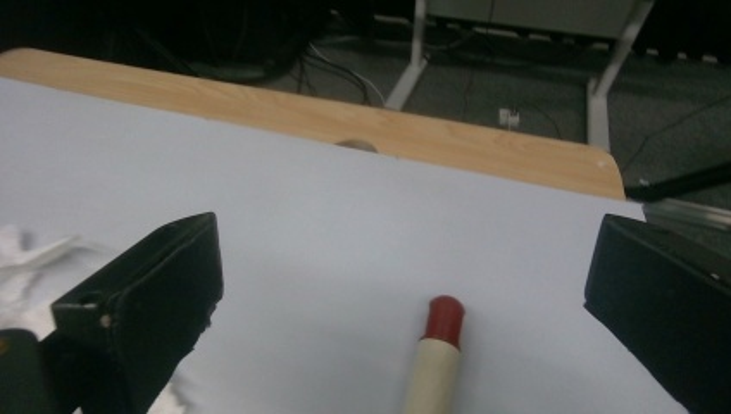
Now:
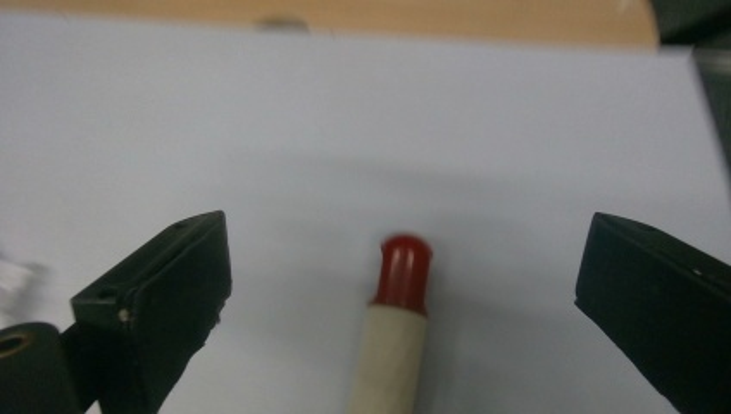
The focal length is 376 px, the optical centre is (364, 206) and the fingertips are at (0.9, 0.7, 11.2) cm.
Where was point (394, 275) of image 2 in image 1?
[439, 320]
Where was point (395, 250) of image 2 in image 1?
[440, 303]
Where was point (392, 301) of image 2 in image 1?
[437, 336]
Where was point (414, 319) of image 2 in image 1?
[452, 350]
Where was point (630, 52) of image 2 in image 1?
[605, 196]
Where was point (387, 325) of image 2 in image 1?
[433, 349]
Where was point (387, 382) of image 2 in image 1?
[430, 390]
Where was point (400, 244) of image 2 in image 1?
[444, 299]
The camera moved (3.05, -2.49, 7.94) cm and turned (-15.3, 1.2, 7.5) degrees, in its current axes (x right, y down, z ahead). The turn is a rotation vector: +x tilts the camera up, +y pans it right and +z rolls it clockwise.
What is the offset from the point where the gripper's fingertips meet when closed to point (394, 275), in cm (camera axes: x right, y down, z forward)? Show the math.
In image 1: (439, 320)
Lens distortion: small
Without the rotation = (439, 320) rotated by (15.3, -1.2, -7.5) degrees = (435, 207)
Disparity in y = 207 − 275 = -68 px
Pixels from centre = 207 − 206 = 1 px
Depth = (focal length × move down − pixels from centre × move ahead) / disparity = (376 × (-2.49) − 1 × 7.94) / (-68) = (-936.24 − 7.94) / (-68) = -944.18 / (-68) = 13.9 cm
Right of the camera = (x − centre x) × depth / focal length = (394 − 364) × 13.9 / 376 = 1.1 cm
Down from the camera = (y − centre y) × depth / focal length = (275 − 206) × 13.9 / 376 = 2.6 cm
From the fingertips = (right, down, depth) − fingertips = (1.1, 2.6, 13.9) − (0.9, 0.7, 11.2) = (0.2, 1.9, 2.7) cm
Would closing now pinch that exact spot? no
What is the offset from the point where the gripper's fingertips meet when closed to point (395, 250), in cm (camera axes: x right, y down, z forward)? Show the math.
In image 1: (440, 303)
Lens distortion: small
Without the rotation = (440, 303) rotated by (15.3, -1.2, -7.5) degrees = (435, 191)
Disparity in y = 191 − 250 = -59 px
Pixels from centre = 191 − 206 = -15 px
Depth = (focal length × move down − pixels from centre × move ahead) / disparity = (376 × (-2.49) − (-15) × 7.94) / (-59) = (-936.24 − (-119.1)) / (-59) = -817.14 / (-59) = 13.8 cm
Right of the camera = (x − centre x) × depth / focal length = (395 − 364) × 13.8 / 376 = 1.1 cm
Down from the camera = (y − centre y) × depth / focal length = (250 − 206) × 13.8 / 376 = 1.6 cm
From the fingertips = (right, down, depth) − fingertips = (1.1, 1.6, 13.8) − (0.9, 0.7, 11.2) = (0.2, 0.9, 2.6) cm
Would closing now pinch that exact spot? no
